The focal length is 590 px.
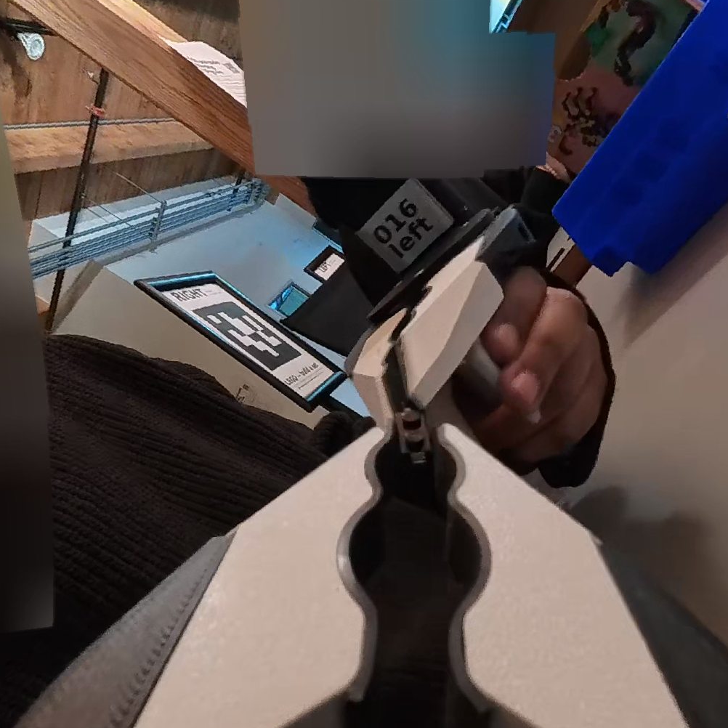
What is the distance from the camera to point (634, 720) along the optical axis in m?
0.06

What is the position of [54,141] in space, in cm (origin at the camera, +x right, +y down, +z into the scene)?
(-189.4, -129.5, 419.1)

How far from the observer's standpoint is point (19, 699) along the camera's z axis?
0.734 feet

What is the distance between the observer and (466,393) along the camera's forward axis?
0.25 meters

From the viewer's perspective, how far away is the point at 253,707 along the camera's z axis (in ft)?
0.21

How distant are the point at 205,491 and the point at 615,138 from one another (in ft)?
1.24

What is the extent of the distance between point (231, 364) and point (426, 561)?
409.1 centimetres

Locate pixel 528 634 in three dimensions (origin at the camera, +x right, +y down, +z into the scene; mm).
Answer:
(22, 36, 71)

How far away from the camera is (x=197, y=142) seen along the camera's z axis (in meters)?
5.38

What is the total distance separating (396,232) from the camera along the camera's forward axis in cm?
29.7

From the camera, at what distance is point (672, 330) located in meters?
0.39

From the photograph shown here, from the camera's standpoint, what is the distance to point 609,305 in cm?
57.1

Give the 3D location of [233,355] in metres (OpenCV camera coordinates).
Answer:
(-0.190, 0.000, 0.914)

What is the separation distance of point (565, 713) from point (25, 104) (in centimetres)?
469.2

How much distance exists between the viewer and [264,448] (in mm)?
398
